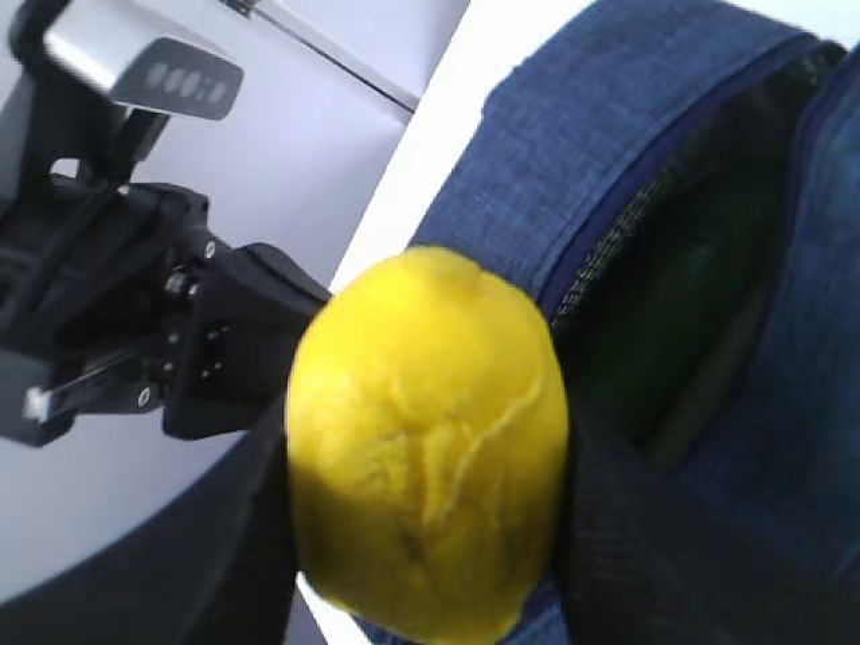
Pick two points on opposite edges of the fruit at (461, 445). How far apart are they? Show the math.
Actual span ≈ 4.2 cm
Edges: (288, 445), (567, 445)
Span in the image = 567 − 288 = 279 px
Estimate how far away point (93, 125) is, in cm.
23.1
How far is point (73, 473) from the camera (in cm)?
61.5
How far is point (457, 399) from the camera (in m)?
0.09
